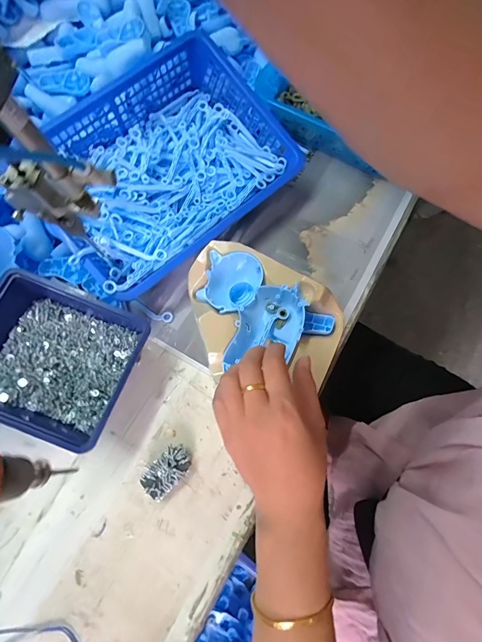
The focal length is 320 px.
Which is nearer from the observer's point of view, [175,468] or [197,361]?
[175,468]

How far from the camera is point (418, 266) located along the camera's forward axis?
3.649ft

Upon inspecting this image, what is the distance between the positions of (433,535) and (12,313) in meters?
0.44

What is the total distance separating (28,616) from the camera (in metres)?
0.31

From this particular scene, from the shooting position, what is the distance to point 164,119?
16.44 inches

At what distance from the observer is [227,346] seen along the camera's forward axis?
0.33 meters

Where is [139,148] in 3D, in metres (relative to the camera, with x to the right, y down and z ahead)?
(-0.129, -0.219, 0.404)

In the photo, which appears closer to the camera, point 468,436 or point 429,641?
point 429,641

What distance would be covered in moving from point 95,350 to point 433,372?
48.2cm

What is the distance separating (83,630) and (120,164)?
49.6 cm

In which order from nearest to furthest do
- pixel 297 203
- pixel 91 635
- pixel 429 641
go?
pixel 429 641, pixel 91 635, pixel 297 203

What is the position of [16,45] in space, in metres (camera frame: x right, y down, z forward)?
(-0.314, -0.385, 0.445)

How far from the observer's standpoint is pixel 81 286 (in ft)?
1.32

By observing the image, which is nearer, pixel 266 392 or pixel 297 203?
pixel 266 392

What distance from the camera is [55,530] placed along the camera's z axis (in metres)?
0.33

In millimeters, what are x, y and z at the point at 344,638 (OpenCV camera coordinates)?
(113, 347, 349)

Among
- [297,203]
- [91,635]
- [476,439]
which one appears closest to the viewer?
[476,439]

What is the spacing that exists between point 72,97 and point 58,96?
0.02m

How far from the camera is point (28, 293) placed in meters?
0.37

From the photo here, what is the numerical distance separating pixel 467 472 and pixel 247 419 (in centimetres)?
15.1

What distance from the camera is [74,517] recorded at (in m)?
0.33

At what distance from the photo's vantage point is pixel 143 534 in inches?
12.80

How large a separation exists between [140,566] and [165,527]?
0.04 m
